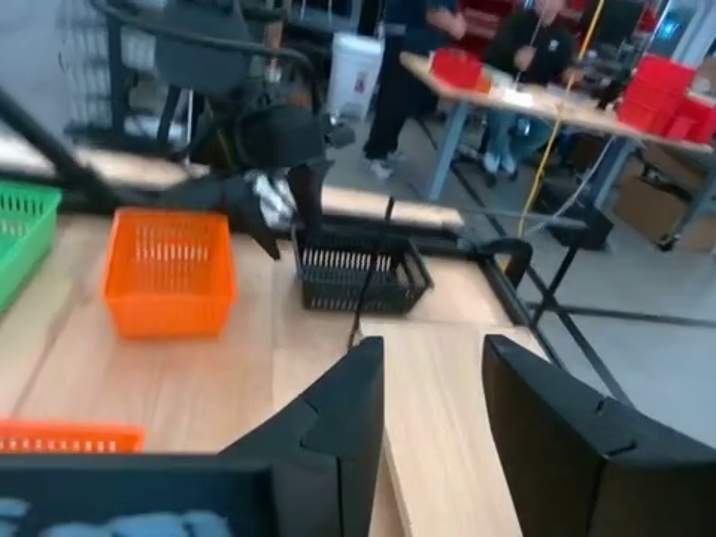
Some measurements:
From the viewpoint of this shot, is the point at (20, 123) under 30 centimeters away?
No.

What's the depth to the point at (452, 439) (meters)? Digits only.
0.365

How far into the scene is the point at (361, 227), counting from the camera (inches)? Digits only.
26.4

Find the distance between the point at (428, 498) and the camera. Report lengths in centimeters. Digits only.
32.0

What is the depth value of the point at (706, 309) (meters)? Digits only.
2.619

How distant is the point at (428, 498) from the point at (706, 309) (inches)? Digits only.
118.5

